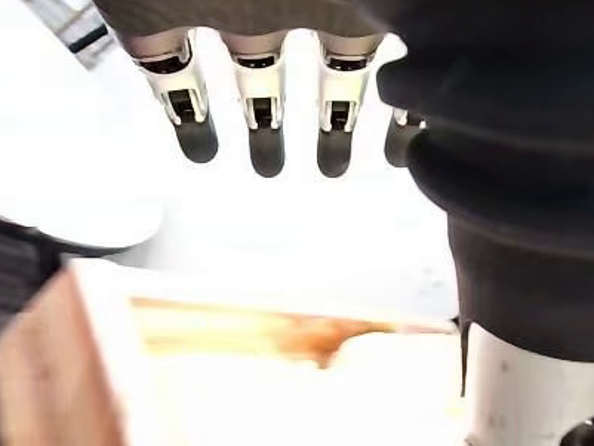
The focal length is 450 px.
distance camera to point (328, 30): 8.7 cm
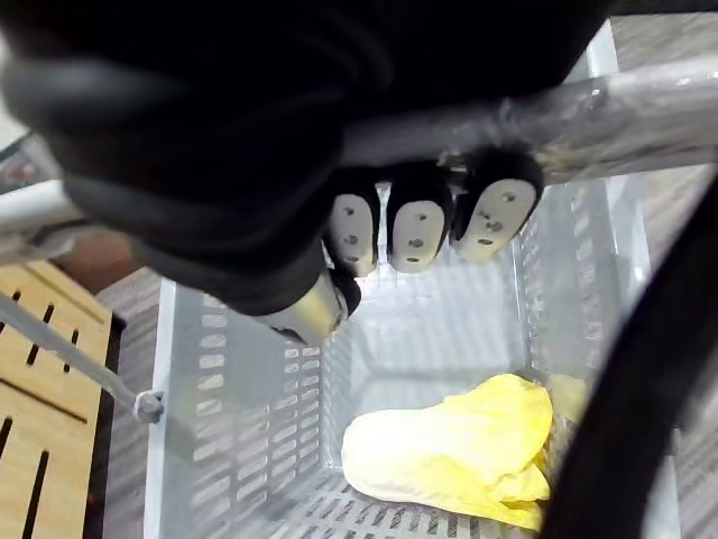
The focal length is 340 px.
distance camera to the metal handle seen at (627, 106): 6.3 cm
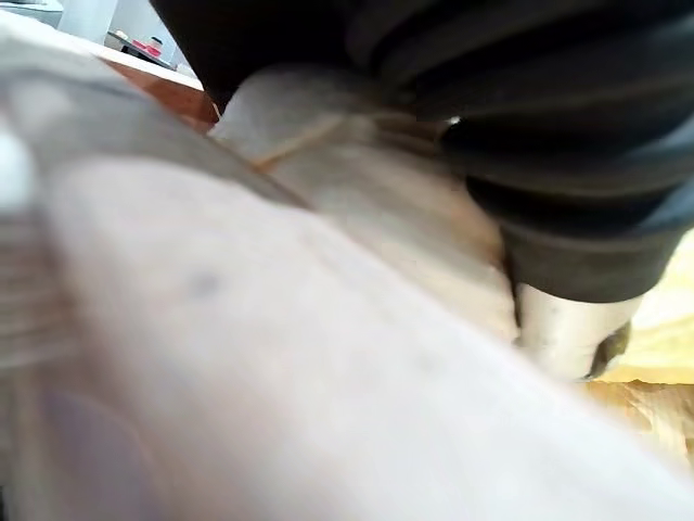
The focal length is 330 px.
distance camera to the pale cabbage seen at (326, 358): 7.4 cm
